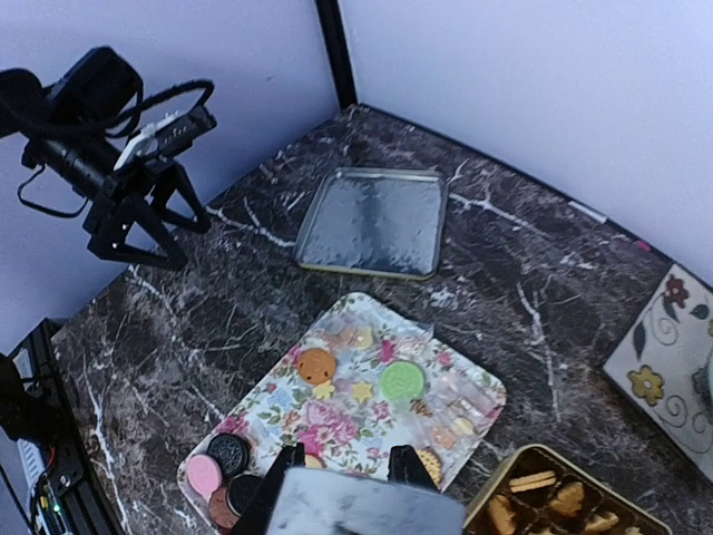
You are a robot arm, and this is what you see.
Q: Suppose a camera move to centre the gold tin at pixel 530,459 is too small. Which side of centre will the gold tin at pixel 530,459 still be on, left or right?
A: right
Q: Would the floral tray at pixel 660,361 mostly fit inside a crop of the image's right half?
A: yes
